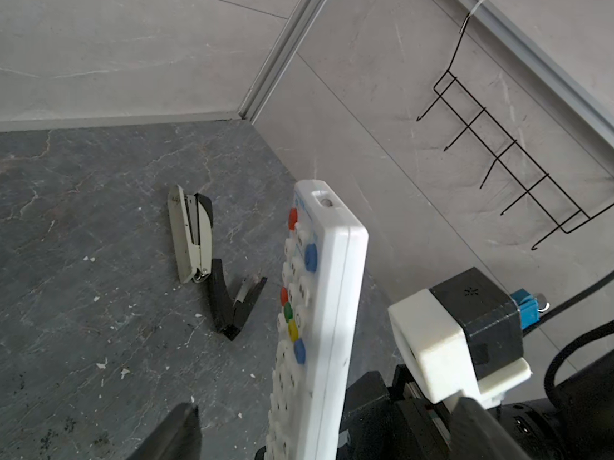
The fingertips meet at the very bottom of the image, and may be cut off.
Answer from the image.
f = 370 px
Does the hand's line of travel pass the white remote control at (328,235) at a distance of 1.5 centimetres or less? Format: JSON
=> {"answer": false}
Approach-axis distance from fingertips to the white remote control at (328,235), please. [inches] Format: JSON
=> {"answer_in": 1.3}
